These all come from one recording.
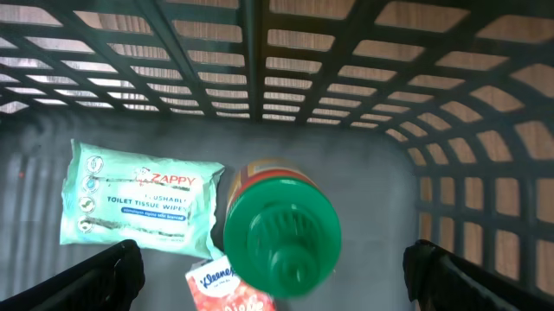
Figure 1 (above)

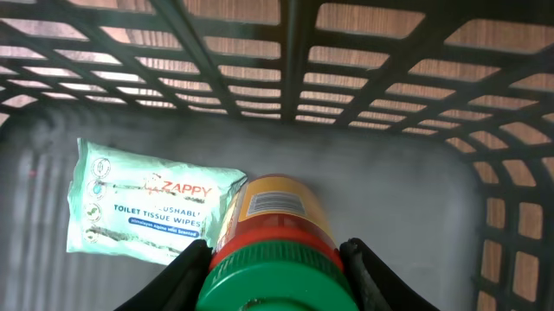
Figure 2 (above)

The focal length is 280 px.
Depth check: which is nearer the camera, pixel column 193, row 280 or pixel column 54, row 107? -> pixel column 193, row 280
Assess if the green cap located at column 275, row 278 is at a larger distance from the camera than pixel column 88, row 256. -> No.
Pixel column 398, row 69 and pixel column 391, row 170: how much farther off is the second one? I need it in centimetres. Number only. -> 10.6
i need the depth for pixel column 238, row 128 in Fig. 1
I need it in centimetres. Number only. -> 23.8
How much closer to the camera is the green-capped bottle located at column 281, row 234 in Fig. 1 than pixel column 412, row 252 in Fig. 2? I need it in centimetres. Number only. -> 12.0
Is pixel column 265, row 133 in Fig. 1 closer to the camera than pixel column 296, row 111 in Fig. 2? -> No.
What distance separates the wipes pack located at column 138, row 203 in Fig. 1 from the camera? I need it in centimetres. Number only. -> 21.0
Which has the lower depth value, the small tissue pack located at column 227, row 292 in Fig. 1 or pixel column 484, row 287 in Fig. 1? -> pixel column 484, row 287 in Fig. 1
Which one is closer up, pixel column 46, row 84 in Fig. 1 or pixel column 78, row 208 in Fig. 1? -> pixel column 46, row 84 in Fig. 1
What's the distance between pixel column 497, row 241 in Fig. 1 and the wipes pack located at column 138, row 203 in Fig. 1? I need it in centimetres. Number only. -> 23.9
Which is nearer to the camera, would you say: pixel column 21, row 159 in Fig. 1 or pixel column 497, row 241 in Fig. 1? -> pixel column 497, row 241 in Fig. 1
